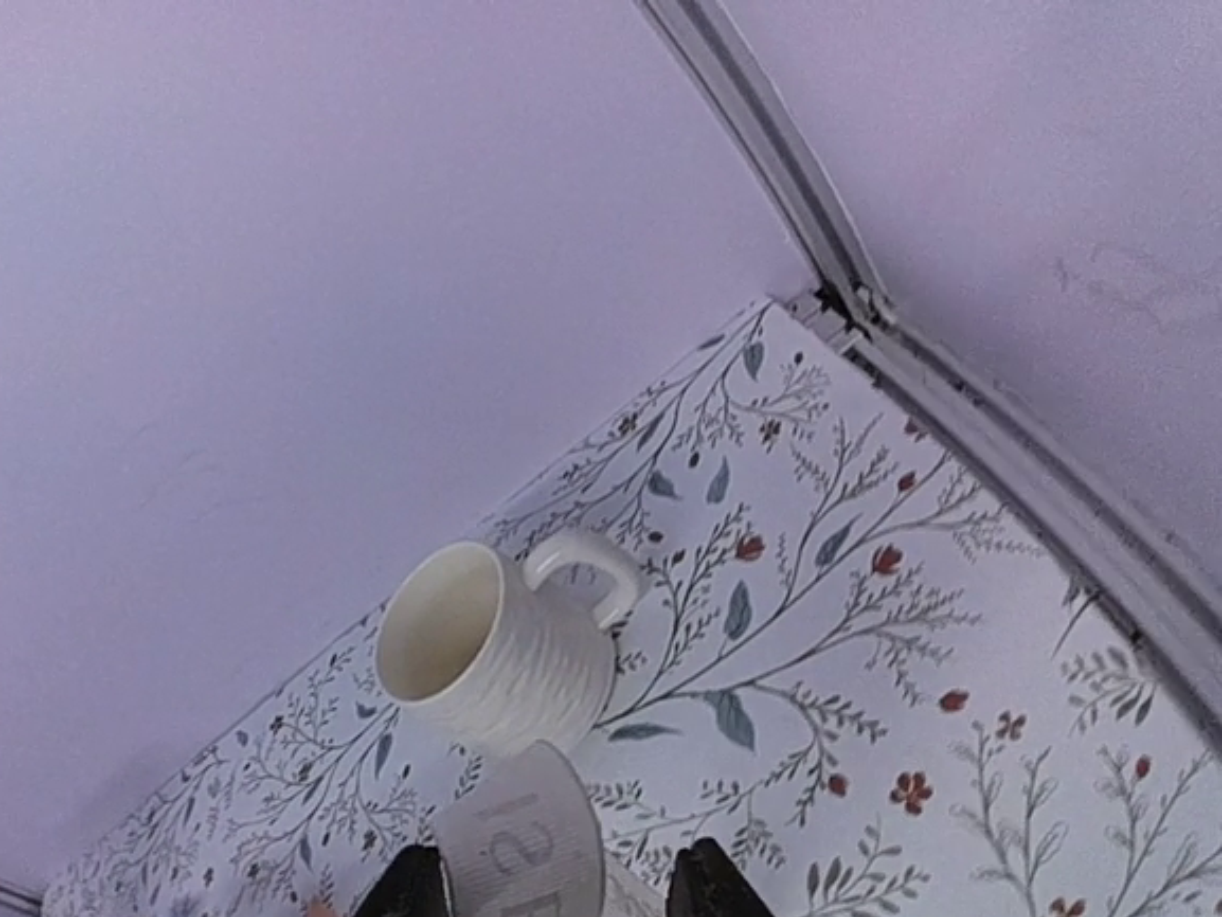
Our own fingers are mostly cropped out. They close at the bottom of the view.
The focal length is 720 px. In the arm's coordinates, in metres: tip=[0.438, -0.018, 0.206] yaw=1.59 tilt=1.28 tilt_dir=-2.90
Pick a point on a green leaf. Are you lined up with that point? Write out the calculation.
Green leaf: at (740, 604)
Where the gripper would land, going straight down: (557, 872)
Error right in the picture ≈ -0.034 m, ignoring height (the point only appears right of the landing spot because of the viewpoint)
Error up in the picture ≈ 0.171 m
Picture right, in the arm's axes = (cos(yaw), sin(yaw)) = (cos(1.59), sin(1.59)) = (-0.019, 1.000)
Picture up, in the arm's axes = (-sin(yaw), cos(yaw)) = (-1.000, -0.019)
Move = error right × picture right + error up × picture up = -0.034 × (-0.019, 1.000) + 0.171 × (-1.000, -0.019) = (-0.170, -0.037) m
New position = tip + move = (0.438, -0.018) + (-0.170, -0.037) = (0.268, -0.055) m
Distance to move = √((-0.170)² + (-0.037)²) = 0.174 m
Lined up (within 0.02 m)? 0.174 ≥ 0.02, so no
